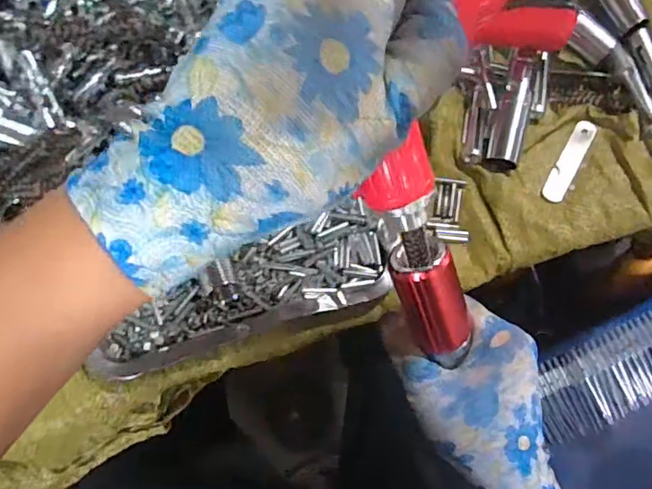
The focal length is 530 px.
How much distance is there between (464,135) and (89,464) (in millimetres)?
457

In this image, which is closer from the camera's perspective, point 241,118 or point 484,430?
point 241,118

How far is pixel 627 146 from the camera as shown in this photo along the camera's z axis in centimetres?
46.3

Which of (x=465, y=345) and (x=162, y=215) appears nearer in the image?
(x=162, y=215)

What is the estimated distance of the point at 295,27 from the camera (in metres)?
0.168

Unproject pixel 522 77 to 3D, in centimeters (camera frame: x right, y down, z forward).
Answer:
(16.8, -14.2, 45.7)

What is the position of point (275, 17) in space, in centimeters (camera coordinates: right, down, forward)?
(-1.5, -6.9, 17.2)

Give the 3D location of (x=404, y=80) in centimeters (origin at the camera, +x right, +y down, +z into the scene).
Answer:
(2.6, -5.3, 17.7)

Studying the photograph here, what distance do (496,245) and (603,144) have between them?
0.141 meters

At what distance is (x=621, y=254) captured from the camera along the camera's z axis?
0.773m

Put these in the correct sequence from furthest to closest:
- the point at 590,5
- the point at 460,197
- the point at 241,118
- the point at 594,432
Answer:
the point at 594,432 → the point at 590,5 → the point at 460,197 → the point at 241,118

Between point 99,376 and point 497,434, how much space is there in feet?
0.976

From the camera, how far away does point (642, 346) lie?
0.806 meters

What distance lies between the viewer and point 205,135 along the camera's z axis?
6.64 inches

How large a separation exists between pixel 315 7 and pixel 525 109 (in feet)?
1.108

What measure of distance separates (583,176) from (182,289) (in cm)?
35.3

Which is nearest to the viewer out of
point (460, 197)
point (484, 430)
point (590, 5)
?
point (484, 430)

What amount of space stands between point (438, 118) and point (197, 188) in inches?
13.02

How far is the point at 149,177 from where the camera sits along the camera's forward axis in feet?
0.560

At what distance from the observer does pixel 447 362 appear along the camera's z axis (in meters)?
0.299

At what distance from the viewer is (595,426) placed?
2.640 ft

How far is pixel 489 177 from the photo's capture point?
456 millimetres

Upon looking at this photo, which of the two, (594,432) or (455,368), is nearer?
(455,368)
